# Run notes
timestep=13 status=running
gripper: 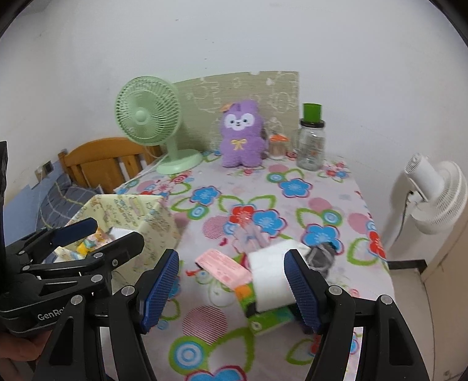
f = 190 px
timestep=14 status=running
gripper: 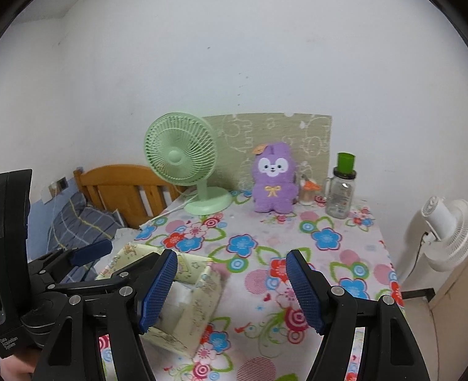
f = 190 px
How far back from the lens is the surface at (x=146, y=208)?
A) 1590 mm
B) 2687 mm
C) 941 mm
C)
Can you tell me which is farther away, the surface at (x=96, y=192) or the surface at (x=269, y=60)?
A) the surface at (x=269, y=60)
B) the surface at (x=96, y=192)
B)
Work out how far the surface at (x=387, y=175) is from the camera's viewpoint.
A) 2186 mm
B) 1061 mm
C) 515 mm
C)
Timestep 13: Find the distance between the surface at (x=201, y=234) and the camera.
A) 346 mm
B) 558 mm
A)
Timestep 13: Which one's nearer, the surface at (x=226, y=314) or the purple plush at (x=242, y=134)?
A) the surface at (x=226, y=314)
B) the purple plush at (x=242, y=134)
A)
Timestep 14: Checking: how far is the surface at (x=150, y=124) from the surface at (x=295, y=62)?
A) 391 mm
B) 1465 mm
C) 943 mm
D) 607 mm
D)
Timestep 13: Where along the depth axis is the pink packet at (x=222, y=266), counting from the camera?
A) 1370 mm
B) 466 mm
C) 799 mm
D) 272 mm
D)
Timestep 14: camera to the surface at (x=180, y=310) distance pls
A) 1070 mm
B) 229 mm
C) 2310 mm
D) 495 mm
B)
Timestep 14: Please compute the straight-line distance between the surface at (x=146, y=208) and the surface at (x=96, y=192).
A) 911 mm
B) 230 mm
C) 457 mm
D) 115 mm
C)
